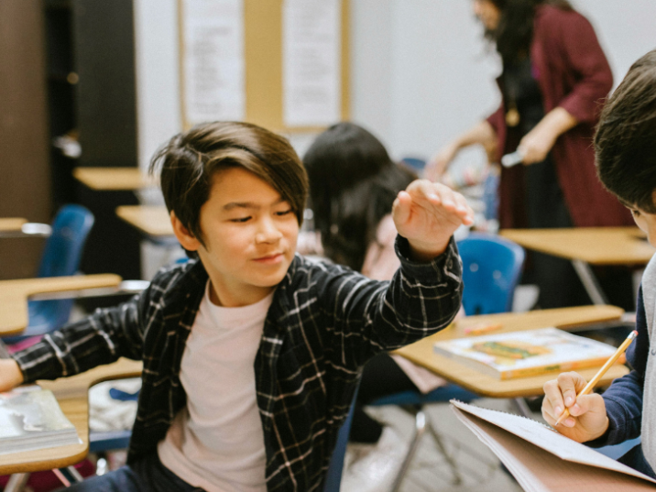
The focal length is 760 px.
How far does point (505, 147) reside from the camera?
10.4ft

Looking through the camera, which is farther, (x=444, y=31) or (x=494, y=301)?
(x=444, y=31)

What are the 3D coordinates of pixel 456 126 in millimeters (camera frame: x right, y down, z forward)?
(793, -733, 4698)

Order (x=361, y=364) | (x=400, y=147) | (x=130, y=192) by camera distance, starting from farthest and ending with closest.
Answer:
(x=400, y=147) → (x=130, y=192) → (x=361, y=364)

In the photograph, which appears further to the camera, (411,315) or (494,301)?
(494,301)

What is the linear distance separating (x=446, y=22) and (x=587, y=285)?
8.89 feet

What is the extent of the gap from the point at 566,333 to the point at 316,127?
3.92m

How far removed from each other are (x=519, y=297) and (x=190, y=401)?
10.4ft

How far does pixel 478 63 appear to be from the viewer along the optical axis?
442 centimetres

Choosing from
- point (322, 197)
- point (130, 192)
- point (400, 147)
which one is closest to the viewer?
point (322, 197)

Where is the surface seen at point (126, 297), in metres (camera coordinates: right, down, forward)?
(-1.13, 0.29, 4.28)

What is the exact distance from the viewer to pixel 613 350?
1605 mm

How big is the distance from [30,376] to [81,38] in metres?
3.71

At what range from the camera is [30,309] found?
2991 mm

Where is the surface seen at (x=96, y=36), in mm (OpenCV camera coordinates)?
(-1406, -1275, 4684)

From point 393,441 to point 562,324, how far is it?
651mm

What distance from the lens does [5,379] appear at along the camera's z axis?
4.48 feet

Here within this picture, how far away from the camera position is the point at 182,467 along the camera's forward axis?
4.26ft

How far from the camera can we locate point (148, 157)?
493 cm

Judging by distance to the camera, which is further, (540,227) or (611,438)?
(540,227)

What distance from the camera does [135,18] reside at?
4.79m

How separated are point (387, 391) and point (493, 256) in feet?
1.83

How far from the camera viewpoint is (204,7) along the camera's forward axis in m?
4.94
